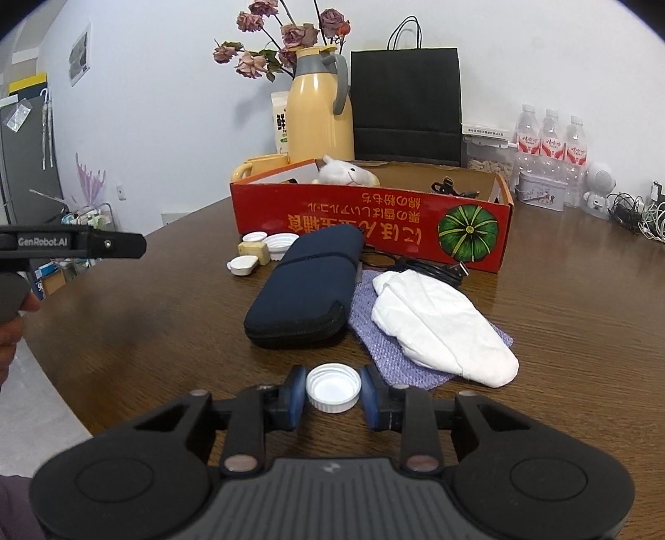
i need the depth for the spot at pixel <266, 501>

approximately 4.4cm

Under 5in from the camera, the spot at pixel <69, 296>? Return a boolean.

false

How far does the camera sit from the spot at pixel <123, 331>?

approximately 22.6cm

